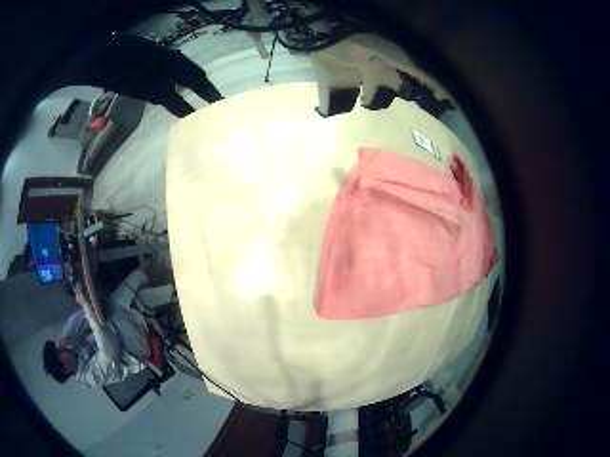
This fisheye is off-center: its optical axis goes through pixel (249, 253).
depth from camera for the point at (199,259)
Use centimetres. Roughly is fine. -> Roughly 26 centimetres.
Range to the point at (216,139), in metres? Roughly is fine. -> Roughly 0.21 metres.
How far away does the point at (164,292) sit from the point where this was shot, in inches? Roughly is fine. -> Roughly 38 inches.
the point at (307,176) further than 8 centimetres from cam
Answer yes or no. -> Yes.
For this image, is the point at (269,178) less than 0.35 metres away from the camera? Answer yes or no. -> Yes.
